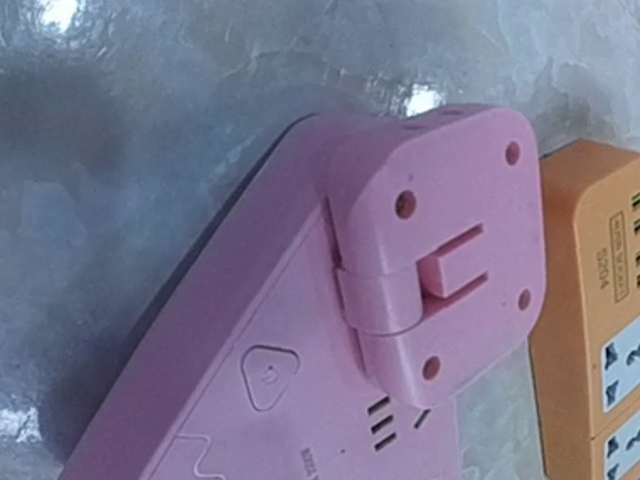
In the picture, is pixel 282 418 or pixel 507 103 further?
pixel 507 103

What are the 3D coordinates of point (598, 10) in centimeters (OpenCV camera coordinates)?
(10.1, -8.7, 19.3)

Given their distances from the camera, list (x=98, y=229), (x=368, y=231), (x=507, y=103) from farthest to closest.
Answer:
(x=507, y=103) → (x=98, y=229) → (x=368, y=231)

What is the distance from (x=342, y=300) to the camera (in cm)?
13.0

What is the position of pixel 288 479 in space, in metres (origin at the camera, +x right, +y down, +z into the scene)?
(-0.008, 0.056, 0.133)

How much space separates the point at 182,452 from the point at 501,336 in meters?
0.083

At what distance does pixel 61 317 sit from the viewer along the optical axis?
5.57 inches

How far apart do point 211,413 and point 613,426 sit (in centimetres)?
17.2

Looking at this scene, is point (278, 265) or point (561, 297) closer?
point (278, 265)

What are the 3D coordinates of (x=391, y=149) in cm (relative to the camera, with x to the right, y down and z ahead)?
(1.4, -1.7, 11.3)

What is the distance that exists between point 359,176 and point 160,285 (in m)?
0.066

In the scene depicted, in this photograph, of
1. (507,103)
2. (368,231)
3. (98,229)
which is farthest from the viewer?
(507,103)

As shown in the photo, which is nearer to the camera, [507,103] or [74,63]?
[74,63]

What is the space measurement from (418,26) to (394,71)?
0.62 inches

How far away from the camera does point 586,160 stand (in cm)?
18.5

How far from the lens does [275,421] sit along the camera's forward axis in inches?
5.00

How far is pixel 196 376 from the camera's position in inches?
4.53

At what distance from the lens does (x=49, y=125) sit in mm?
130

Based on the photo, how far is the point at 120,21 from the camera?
0.427 ft

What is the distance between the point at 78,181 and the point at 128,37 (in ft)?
0.118

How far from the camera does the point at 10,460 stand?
5.62 inches

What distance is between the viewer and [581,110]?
0.201m

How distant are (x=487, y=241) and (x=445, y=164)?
0.025 metres
